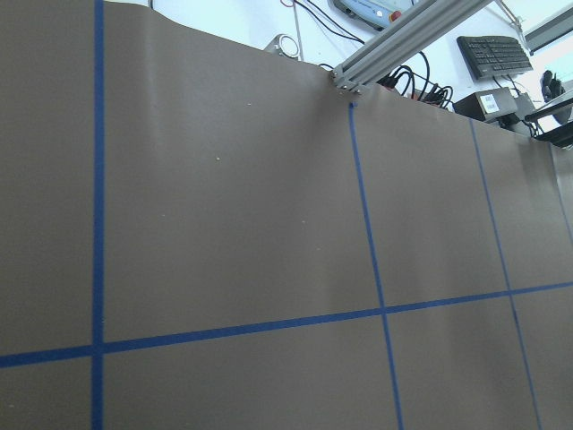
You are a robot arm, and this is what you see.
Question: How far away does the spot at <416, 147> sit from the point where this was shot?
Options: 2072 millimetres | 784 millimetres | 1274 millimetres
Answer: 784 millimetres

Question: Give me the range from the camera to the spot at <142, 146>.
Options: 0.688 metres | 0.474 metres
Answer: 0.474 metres

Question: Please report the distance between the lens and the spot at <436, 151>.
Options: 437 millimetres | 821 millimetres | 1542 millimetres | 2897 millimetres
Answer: 821 millimetres

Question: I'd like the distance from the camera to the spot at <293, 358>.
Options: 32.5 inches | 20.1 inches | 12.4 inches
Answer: 20.1 inches

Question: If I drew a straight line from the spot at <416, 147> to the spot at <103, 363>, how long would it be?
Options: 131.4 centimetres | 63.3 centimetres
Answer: 63.3 centimetres

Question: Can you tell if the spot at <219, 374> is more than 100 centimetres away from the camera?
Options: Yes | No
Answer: No

